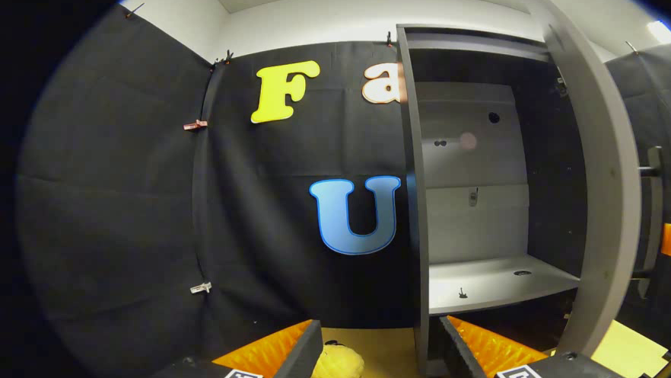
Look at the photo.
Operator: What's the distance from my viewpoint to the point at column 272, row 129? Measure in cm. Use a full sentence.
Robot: Seen from the camera, the point at column 272, row 129 lies at a depth of 91.3 centimetres.
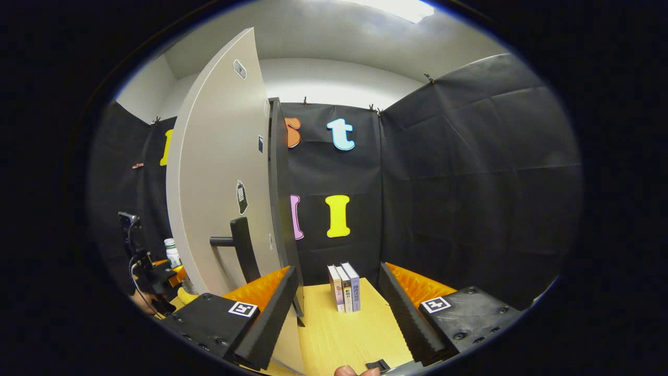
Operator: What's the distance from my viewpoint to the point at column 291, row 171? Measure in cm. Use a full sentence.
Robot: Seen from the camera, the point at column 291, row 171 lies at a depth of 98.8 centimetres.
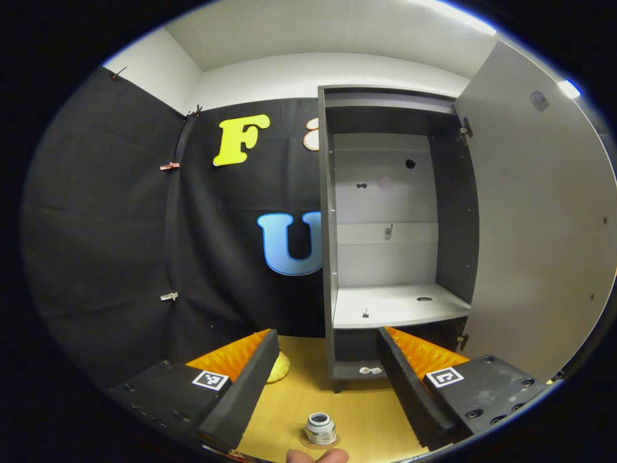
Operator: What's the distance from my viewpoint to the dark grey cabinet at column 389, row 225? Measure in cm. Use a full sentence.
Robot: Seen from the camera, the dark grey cabinet at column 389, row 225 lies at a depth of 65.5 centimetres.
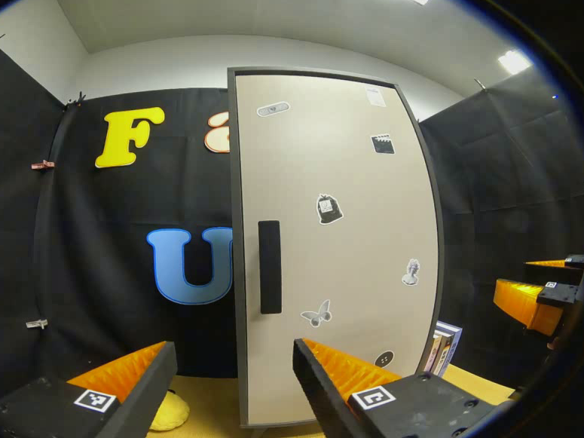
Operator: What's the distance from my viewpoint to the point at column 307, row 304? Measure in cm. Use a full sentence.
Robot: Seen from the camera, the point at column 307, row 304 lies at a depth of 35.0 centimetres.
